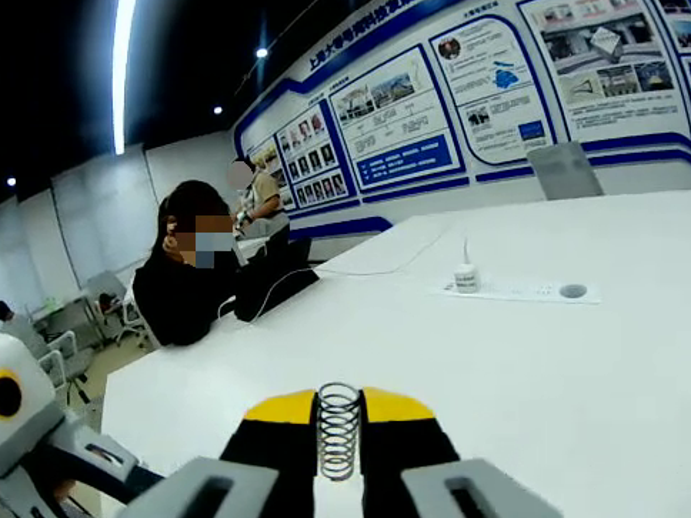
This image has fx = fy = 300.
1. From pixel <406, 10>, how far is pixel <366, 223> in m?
2.13
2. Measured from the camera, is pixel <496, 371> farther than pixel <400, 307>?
No
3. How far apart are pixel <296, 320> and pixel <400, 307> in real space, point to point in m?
0.20
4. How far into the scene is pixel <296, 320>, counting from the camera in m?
0.56
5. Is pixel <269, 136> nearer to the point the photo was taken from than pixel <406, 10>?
No
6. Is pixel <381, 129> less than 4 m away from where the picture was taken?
Yes
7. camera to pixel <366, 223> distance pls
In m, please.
3.14
